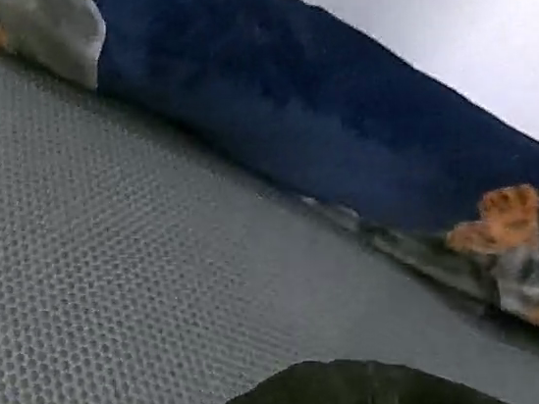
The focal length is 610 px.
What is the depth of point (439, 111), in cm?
37.5
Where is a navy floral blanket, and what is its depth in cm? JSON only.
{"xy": [288, 91], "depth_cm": 34.1}
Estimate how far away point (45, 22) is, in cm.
29.7
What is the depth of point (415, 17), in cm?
41.2
